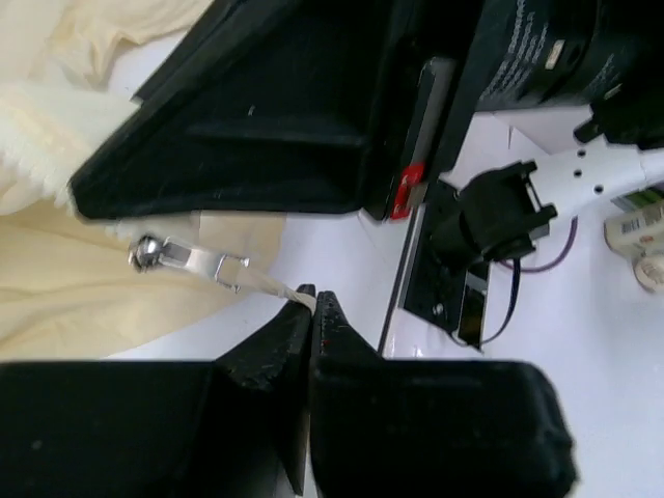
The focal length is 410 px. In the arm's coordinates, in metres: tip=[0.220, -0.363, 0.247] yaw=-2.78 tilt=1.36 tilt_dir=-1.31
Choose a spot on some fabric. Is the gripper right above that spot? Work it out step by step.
Fabric: at (62, 301)
Going straight down, the gripper lands at: (208, 383)
Offset right in the picture ≈ -0.119 m
Offset up in the picture ≈ 0.051 m
Picture right, in the arm's axes = (cos(yaw), sin(yaw)) = (cos(-2.78), sin(-2.78)) = (-0.935, -0.354)
Picture up, in the arm's axes = (-sin(yaw), cos(yaw)) = (0.354, -0.935)
Move = offset right · picture right + offset up · picture up = -0.119 · (-0.935, -0.354) + 0.051 · (0.354, -0.935) = (0.129, -0.006) m
Goal = tip + move = (0.220, -0.363) + (0.129, -0.006) = (0.349, -0.369) m
Distance to move = √(0.129² + (-0.006)²) = 0.129 m
Lined up (within 0.02 m)? 0.129 ≥ 0.02, so no
